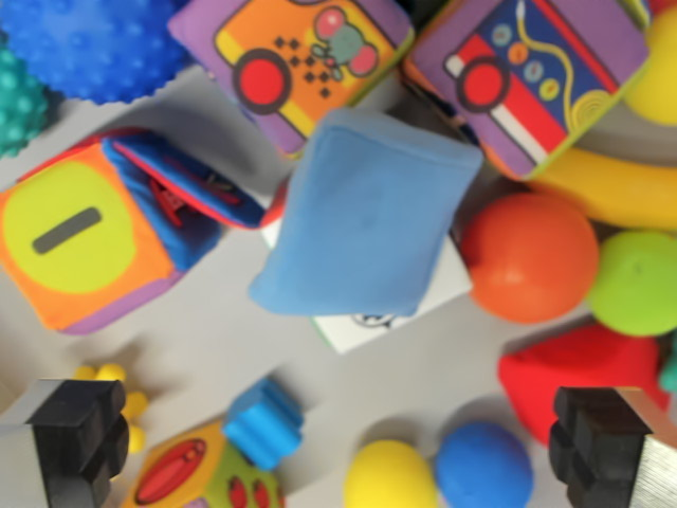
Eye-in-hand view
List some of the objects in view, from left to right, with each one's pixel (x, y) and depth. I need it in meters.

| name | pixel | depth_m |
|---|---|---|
| teal spiky ball | [23, 103] | 0.278 |
| yellow ball | [85, 373] | 0.357 |
| blue spiky ball | [96, 51] | 0.236 |
| yellow ball | [108, 372] | 0.334 |
| yellow ball | [136, 435] | 0.332 |
| yellow ball | [136, 402] | 0.359 |
| blue fabric block | [199, 234] | 0.286 |
| blue plastic block | [263, 422] | 0.338 |
| blue fabric block | [373, 200] | 0.190 |
| yellow ball | [384, 474] | 0.335 |
| white box | [451, 279] | 0.255 |
| blue plastic block | [480, 465] | 0.323 |
| orange ball | [529, 258] | 0.267 |
| red toy block | [588, 356] | 0.317 |
| green ball | [634, 292] | 0.286 |

